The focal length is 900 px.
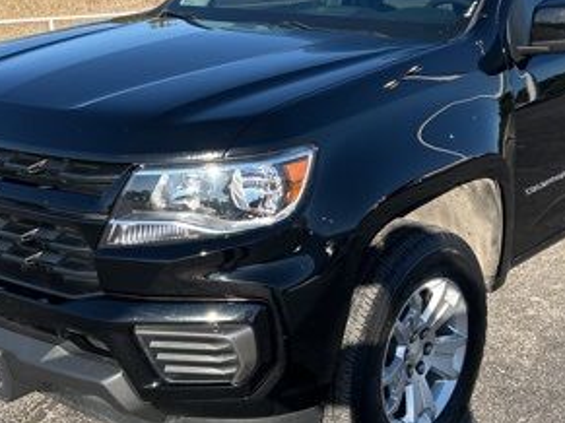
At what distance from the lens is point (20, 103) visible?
2.64 metres

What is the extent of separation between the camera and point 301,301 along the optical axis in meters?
2.41

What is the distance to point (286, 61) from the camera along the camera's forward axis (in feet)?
9.40

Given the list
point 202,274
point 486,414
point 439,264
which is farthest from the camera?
point 486,414

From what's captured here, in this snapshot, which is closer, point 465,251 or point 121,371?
point 121,371

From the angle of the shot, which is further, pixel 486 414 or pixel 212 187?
pixel 486 414

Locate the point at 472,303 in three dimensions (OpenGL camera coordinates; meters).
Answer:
(0.65, -0.31, -3.06)

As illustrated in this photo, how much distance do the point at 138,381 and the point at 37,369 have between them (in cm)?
32

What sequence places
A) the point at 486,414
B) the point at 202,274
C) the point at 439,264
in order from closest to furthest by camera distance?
the point at 202,274
the point at 439,264
the point at 486,414

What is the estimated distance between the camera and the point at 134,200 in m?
2.38

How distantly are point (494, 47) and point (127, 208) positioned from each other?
1.48 m

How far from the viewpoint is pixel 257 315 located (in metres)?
2.35

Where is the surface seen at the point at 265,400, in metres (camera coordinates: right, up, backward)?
(-0.04, -0.50, -2.44)

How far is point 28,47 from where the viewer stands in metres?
3.35

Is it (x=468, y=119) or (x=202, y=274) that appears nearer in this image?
(x=202, y=274)

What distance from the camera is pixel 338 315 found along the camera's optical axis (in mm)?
2518

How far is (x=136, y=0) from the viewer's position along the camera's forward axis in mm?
23315

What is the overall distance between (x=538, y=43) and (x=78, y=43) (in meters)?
1.67

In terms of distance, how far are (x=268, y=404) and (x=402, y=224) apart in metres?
0.72

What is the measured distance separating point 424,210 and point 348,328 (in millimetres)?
569

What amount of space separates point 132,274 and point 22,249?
0.41 m

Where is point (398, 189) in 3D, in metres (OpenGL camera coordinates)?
(0.34, 0.07, -2.65)

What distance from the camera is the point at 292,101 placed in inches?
97.5
